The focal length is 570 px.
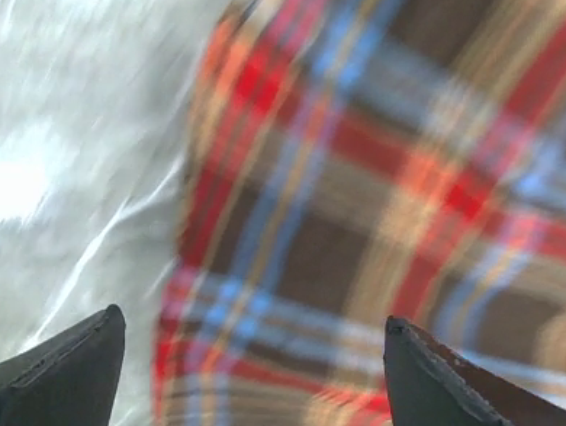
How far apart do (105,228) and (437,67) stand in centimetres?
14.7

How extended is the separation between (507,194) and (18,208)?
20.6cm

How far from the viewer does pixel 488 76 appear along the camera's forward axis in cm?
23.7

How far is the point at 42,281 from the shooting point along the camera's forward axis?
0.224m

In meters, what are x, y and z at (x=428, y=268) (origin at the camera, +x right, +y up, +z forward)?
(0.069, -0.026, 0.269)

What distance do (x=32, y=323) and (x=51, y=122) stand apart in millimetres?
82

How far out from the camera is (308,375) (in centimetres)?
26.5

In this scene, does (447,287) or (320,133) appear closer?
(320,133)

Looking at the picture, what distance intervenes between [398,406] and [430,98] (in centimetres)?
14.6

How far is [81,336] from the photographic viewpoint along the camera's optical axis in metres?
0.120

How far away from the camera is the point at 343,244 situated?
25.4 cm

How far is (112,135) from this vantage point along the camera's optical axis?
0.707ft

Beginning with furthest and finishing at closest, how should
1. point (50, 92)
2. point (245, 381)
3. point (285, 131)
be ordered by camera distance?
point (245, 381)
point (285, 131)
point (50, 92)

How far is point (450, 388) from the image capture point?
0.094 meters

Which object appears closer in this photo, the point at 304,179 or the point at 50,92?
the point at 50,92

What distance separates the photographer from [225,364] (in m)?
0.252

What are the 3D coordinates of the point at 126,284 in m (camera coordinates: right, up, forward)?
(-0.065, -0.030, 0.234)

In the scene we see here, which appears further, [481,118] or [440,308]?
[440,308]

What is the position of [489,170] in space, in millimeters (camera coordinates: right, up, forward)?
(91, 18, 253)

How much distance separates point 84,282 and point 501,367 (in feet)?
0.691

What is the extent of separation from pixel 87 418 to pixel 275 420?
164mm

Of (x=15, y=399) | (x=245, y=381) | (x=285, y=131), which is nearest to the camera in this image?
(x=15, y=399)

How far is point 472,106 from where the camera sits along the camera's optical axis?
0.812ft
